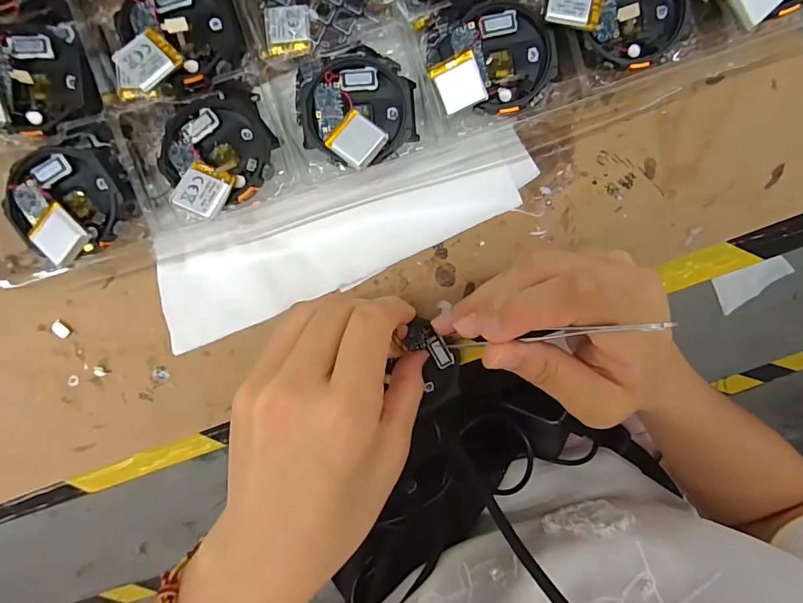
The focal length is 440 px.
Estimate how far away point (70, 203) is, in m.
0.20
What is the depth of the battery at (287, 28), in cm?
21.5
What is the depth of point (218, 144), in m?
0.20
